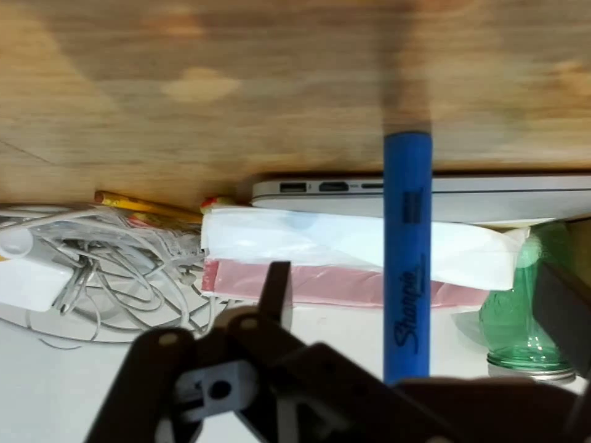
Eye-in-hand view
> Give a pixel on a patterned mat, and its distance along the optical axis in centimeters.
not in the image
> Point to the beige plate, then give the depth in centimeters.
not in frame
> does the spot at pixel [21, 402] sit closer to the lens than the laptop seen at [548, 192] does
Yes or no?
no
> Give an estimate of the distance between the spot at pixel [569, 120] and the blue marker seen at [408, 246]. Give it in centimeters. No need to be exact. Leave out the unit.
7
